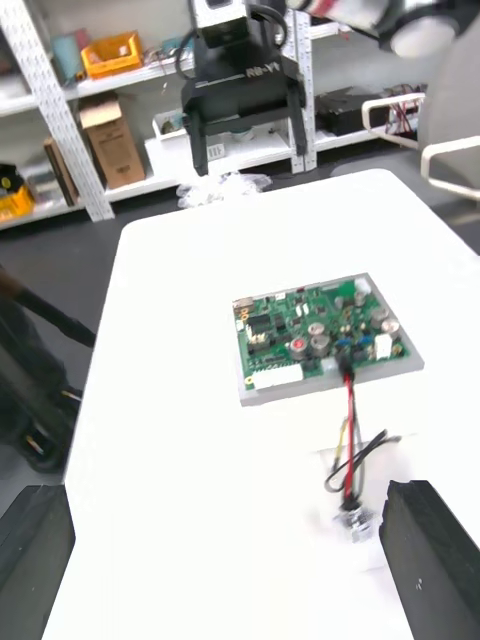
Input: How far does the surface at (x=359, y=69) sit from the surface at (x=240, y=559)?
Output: Best guess: 121.9in.
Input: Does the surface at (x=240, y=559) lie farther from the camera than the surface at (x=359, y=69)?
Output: no
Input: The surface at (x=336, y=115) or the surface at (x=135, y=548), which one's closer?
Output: Going with the surface at (x=135, y=548).
